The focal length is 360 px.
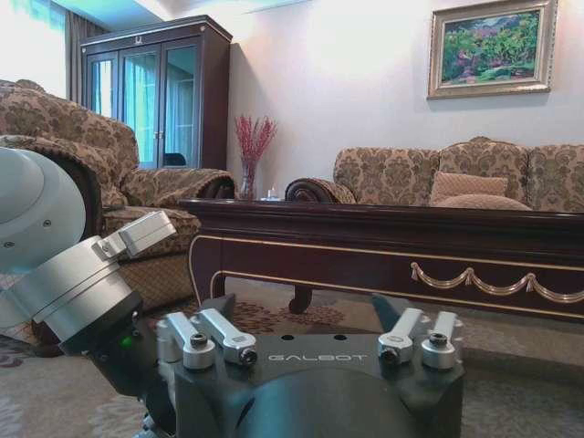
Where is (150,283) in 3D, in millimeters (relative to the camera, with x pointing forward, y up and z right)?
(1476, -258, -567)

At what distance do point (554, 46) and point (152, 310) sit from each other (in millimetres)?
3027

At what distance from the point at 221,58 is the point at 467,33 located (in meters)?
2.076

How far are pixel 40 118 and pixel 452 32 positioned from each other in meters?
2.767

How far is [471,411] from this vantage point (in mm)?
905

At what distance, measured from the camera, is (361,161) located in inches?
105.63

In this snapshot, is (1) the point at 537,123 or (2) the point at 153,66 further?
(2) the point at 153,66

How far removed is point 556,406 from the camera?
3.087 ft

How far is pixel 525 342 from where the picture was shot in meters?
1.391

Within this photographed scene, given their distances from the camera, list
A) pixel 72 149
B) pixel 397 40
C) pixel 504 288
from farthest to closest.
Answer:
pixel 397 40, pixel 72 149, pixel 504 288

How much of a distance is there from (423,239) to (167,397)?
0.647 metres

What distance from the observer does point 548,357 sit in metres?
1.266

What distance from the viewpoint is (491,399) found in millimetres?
966

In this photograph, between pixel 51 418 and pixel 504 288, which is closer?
pixel 504 288

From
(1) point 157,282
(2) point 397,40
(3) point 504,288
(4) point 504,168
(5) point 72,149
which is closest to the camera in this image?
(3) point 504,288

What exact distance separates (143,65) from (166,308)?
2774 mm

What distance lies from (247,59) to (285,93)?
53.8cm

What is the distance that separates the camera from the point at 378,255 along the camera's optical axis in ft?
2.702

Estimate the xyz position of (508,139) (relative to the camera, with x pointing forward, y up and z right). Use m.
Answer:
(2.553, 0.592, 1.597)

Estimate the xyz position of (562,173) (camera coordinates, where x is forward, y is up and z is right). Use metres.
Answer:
(2.164, 0.290, 1.686)

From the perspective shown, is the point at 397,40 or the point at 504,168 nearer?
the point at 504,168

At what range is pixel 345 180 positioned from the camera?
2709 mm

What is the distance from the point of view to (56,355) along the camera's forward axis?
1111 mm
